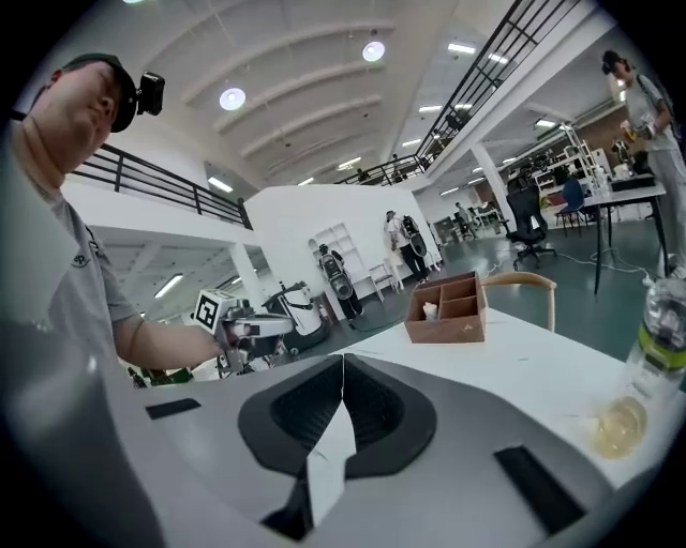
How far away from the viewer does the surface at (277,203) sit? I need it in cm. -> Maybe 350.2 cm.
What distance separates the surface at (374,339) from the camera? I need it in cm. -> Its depth is about 54.4 cm.
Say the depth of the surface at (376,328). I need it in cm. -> I'd say 222.1 cm.
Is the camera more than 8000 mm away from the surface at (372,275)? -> No
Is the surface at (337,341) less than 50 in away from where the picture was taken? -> No
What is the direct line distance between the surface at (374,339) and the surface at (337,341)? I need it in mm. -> My estimate is 1942 mm.
